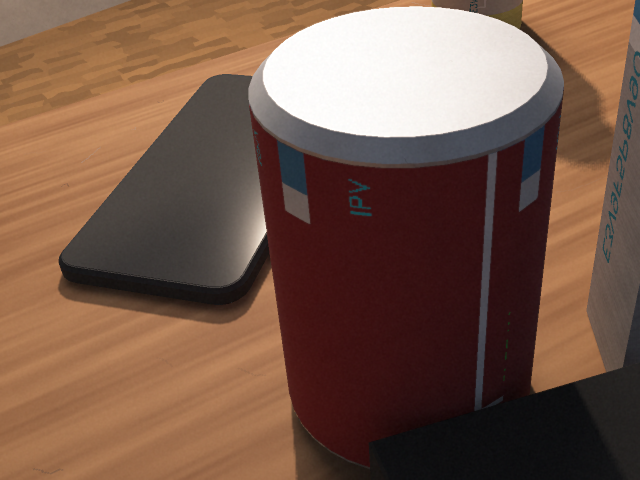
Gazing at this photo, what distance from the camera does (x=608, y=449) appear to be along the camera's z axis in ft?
0.687

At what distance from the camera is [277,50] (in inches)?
8.37

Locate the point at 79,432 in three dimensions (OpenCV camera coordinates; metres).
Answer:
(-0.074, 0.059, 0.264)

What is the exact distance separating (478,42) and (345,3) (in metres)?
2.461

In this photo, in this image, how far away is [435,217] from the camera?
184 mm

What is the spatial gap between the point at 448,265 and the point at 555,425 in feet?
0.184

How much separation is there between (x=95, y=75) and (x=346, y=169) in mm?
2265

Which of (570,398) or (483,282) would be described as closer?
(483,282)

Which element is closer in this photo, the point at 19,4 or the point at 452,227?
the point at 452,227

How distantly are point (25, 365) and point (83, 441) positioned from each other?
1.70 inches

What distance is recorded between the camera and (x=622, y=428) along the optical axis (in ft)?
0.703

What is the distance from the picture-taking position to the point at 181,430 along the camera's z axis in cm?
26.2

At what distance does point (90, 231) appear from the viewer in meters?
0.332

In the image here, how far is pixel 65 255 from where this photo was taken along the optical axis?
32.1 cm

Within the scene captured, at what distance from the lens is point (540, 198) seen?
0.199 metres

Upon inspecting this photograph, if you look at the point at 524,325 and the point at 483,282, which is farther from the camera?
the point at 524,325

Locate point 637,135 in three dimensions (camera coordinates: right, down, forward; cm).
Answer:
(8.3, -2.7, 22.5)

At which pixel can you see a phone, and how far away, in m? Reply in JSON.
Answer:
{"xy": [183, 209], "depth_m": 0.339}
